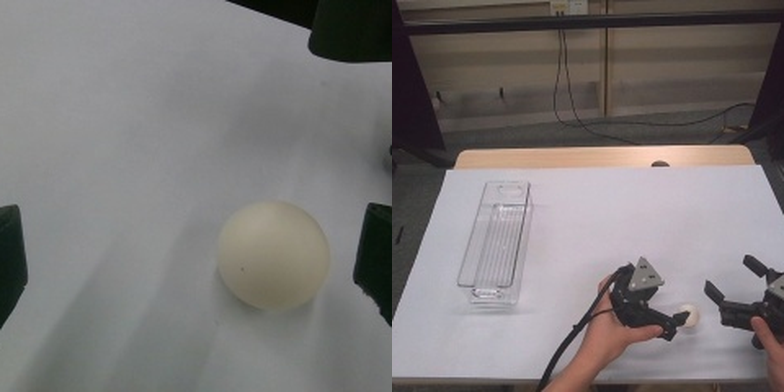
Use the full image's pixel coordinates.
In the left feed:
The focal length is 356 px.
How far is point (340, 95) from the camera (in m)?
0.26
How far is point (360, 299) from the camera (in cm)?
15.3
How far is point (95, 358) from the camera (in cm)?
12.3
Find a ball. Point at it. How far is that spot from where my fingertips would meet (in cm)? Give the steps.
Where the fingertips would meet: pixel (183, 219), depth ≈ 11.4 cm
Ball: pixel (273, 254), depth ≈ 11.8 cm
Forward = object depth - fingertip depth = 11.8 - 11.4 = 0.4 cm
Right of the fingertips ≈ 3.0 cm
Down from the fingertips ≈ 1.2 cm
Distance = √(forward² + right² + down²) = √(0.4² + 3.0² + 1.2²) = 3.3 cm
